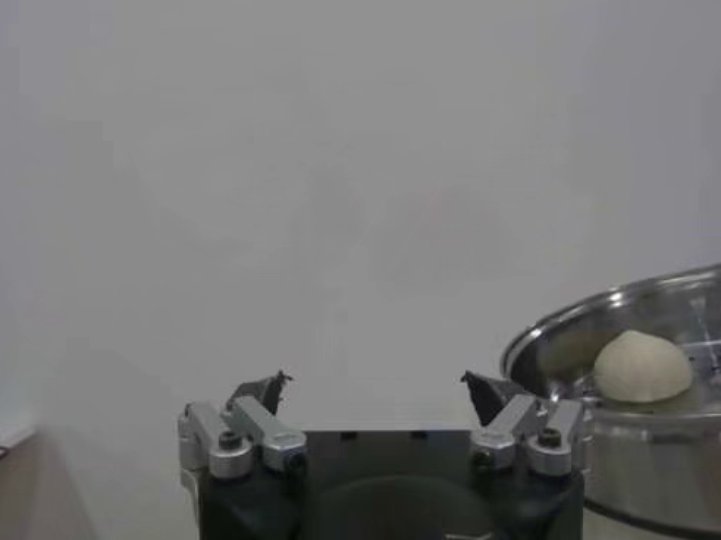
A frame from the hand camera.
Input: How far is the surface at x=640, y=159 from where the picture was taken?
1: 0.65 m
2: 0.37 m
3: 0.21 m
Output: 1
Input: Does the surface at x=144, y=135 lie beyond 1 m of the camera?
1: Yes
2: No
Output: 2
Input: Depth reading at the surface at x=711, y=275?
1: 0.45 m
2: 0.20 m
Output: 1
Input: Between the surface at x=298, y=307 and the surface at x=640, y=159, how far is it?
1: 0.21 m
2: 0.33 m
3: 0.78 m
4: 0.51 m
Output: 4
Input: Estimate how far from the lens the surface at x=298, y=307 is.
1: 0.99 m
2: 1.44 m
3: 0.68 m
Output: 3
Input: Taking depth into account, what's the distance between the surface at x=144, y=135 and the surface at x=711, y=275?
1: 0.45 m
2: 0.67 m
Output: 2
